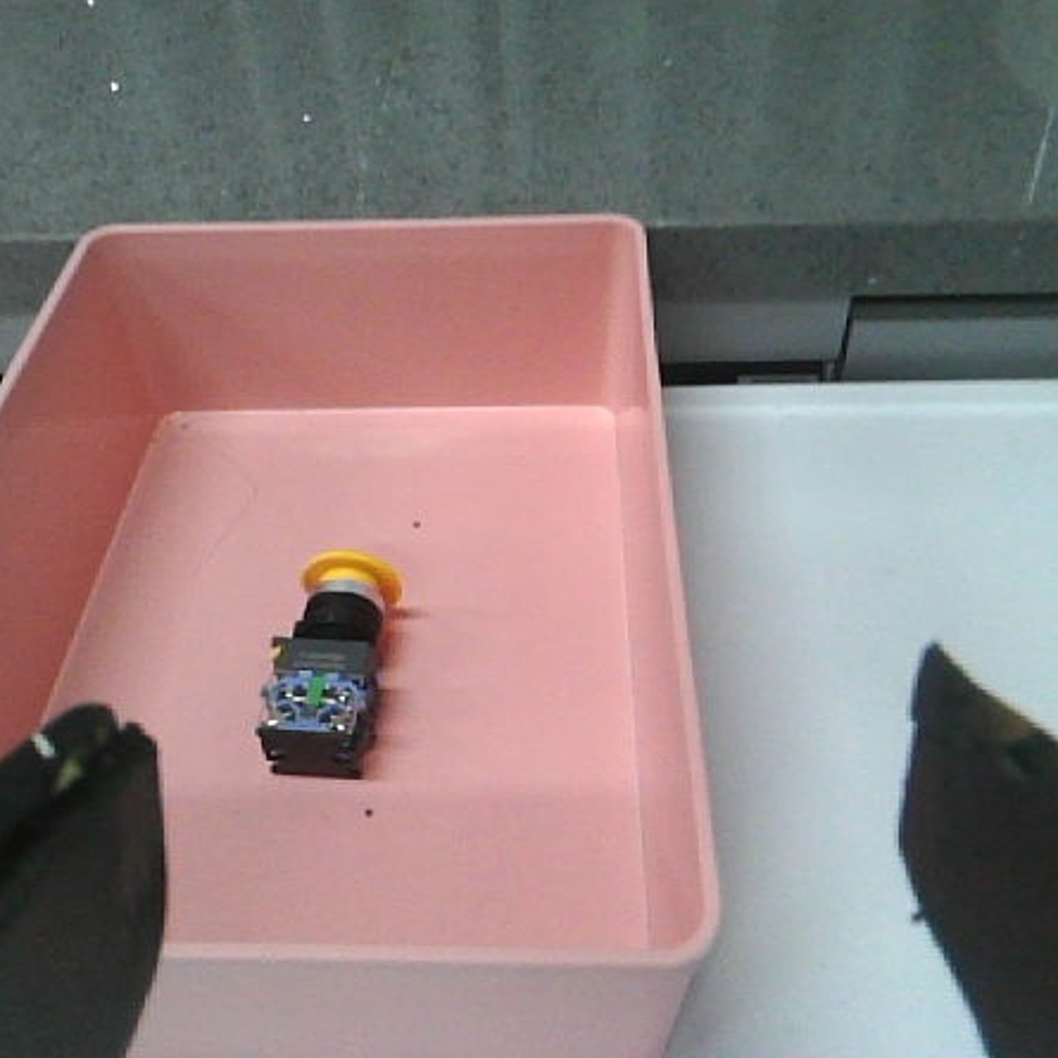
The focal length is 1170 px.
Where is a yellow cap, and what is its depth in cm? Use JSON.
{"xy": [334, 564], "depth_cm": 44.3}
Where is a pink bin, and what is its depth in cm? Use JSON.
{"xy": [234, 402], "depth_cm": 55.9}
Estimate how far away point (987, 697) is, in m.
0.106
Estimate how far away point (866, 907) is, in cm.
37.4
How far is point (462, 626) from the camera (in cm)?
46.2
